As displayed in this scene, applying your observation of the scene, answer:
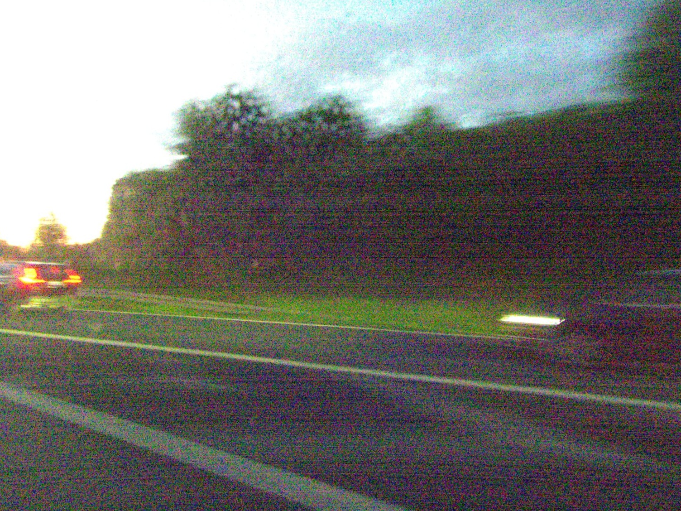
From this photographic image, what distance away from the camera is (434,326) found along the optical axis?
473 inches

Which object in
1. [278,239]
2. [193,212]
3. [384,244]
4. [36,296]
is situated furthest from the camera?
[193,212]

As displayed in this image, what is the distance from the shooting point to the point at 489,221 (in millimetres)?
16007

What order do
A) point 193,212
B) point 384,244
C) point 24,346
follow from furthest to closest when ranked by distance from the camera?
1. point 193,212
2. point 384,244
3. point 24,346

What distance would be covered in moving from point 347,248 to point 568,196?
8.62 m

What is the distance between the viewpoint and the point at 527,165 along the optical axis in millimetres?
15972

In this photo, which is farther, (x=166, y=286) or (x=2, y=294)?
(x=166, y=286)

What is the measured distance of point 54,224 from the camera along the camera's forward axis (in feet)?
110

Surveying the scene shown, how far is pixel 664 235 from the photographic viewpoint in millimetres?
14978

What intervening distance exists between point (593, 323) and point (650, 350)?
77 centimetres

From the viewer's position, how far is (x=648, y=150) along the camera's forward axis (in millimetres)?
15022

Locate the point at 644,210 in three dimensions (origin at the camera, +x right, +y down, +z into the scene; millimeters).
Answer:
(9850, -1383, 14958)

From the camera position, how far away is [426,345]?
879 cm

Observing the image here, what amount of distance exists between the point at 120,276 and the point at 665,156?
892 inches

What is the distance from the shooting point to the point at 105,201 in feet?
84.4

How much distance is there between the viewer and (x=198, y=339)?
349 inches

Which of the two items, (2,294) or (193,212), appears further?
(193,212)

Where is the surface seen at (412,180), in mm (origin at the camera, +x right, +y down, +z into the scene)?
(2848, -2911, 18032)

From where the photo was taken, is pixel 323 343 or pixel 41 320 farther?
pixel 41 320

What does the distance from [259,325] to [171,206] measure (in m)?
13.5

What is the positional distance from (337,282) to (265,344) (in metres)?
8.64

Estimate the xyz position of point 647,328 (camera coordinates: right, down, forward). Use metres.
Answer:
(4.30, 0.99, 6.46)

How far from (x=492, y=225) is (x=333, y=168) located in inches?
305
